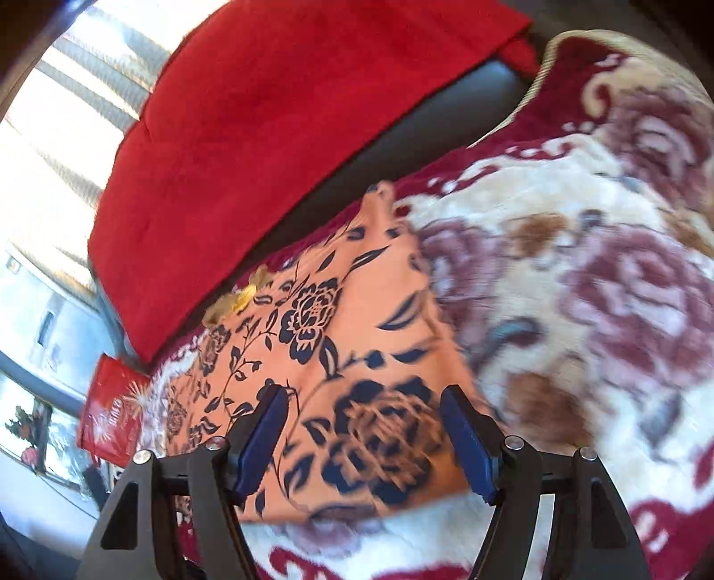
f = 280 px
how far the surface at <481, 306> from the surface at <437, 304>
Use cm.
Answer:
3.5
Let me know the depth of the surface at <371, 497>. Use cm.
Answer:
11.3
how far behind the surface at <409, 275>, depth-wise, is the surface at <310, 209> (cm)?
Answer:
19.9
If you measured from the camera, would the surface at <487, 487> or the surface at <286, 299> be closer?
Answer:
surface at <487, 487>
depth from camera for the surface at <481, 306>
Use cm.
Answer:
16.2
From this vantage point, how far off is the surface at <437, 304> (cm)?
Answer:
15.1
